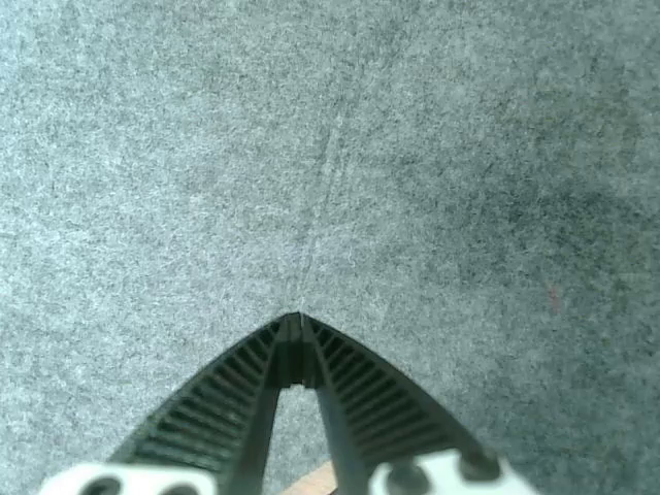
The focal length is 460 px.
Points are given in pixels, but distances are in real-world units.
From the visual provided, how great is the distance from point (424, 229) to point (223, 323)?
11.6 centimetres

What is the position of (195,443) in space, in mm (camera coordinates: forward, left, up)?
(86, 24, -36)

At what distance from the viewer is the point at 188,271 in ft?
0.815

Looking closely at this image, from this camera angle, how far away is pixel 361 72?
9.21 inches

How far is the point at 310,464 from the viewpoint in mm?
244

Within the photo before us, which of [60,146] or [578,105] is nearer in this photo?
[578,105]

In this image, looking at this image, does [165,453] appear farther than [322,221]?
No

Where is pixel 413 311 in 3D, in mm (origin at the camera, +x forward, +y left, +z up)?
(238, -43, -32)

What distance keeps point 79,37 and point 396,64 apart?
0.550ft

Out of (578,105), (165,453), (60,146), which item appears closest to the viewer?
(165,453)

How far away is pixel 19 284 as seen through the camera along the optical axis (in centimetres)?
25.8

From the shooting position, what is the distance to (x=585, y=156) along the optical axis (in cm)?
22.7

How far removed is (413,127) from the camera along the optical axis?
0.766 ft

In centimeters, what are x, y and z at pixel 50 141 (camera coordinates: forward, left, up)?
(25.2, 15.0, 5.8)

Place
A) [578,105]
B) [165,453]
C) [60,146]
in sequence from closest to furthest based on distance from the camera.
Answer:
[165,453], [578,105], [60,146]

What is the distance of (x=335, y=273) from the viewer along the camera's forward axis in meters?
0.241

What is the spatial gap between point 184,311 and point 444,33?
0.195 meters

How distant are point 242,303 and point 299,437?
0.249 ft

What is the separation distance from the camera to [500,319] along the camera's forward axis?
23.4 cm

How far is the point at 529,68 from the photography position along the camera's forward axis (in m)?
0.227

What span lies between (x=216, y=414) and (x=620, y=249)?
215 millimetres

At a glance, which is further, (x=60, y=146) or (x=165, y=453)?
(x=60, y=146)

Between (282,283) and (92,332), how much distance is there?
0.109 metres
